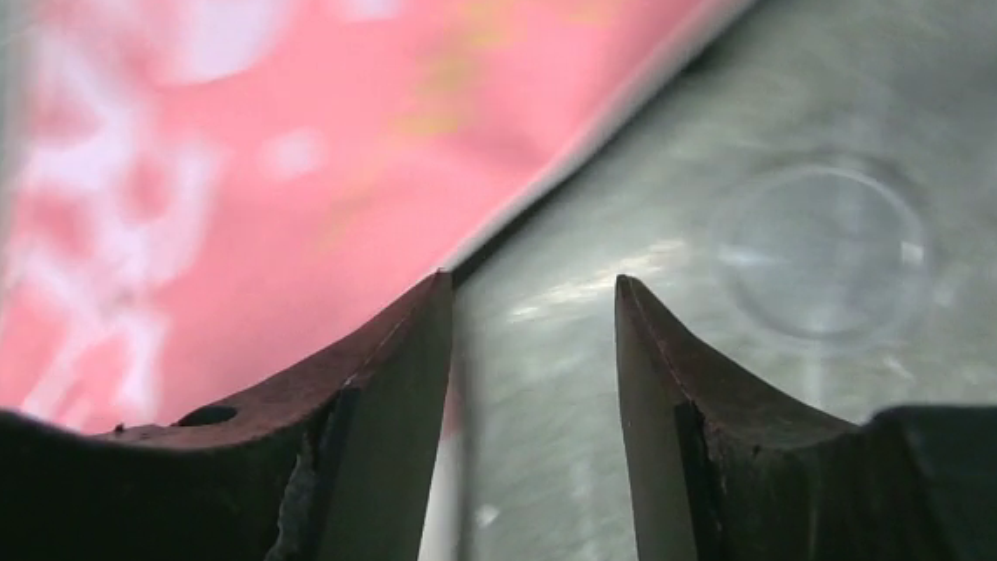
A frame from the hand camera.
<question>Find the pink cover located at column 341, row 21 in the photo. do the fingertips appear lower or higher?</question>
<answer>lower</answer>
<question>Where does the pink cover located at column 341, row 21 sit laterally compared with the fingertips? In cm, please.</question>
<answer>6.4 centimetres to the left</answer>
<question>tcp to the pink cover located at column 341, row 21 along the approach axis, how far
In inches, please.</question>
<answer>4.1 inches</answer>
